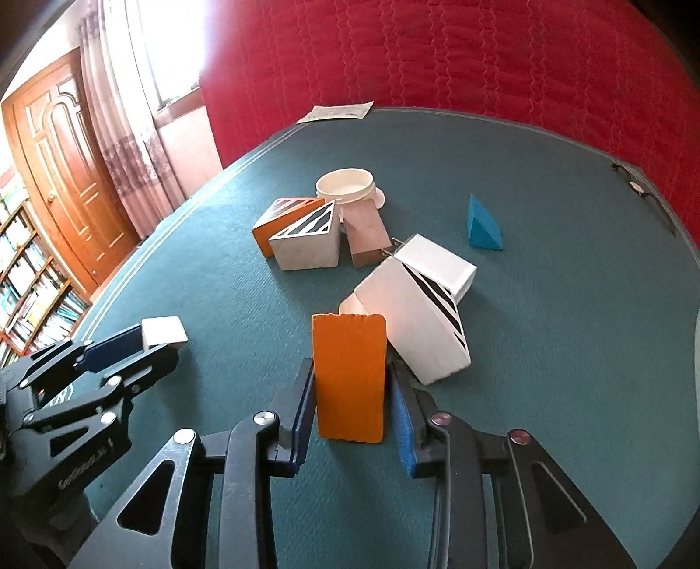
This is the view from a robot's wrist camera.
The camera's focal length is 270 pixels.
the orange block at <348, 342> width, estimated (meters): 0.03
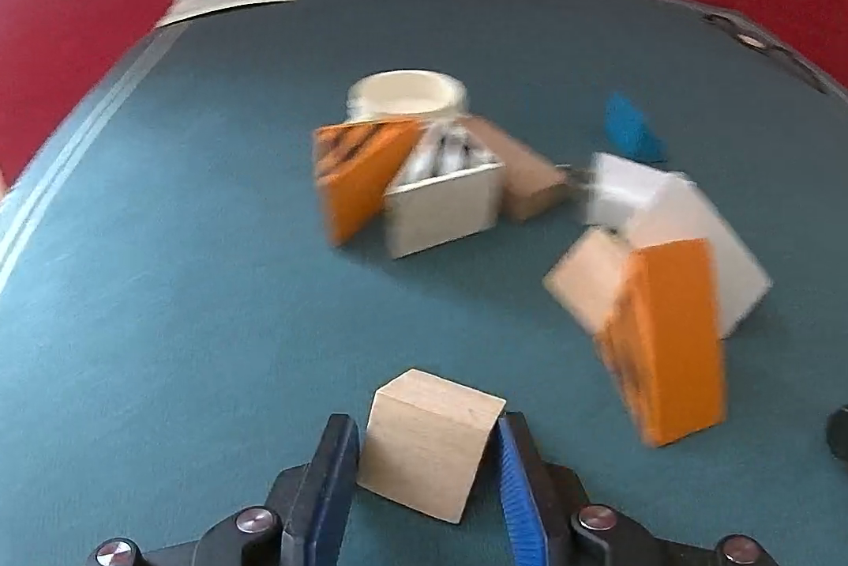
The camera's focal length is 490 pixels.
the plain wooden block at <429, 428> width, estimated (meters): 0.03
